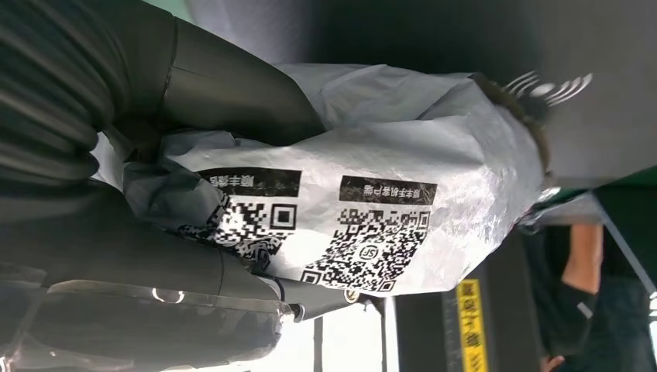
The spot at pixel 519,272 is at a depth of 35 centimetres.
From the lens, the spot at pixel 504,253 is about 36 centimetres away.
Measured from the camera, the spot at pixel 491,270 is 35 centimetres away.
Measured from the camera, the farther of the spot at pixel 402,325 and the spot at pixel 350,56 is the spot at pixel 402,325.
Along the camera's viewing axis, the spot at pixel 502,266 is 35 centimetres out.
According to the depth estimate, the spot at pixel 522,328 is 33 centimetres from the camera.
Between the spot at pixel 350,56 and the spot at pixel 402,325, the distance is 26 centimetres.
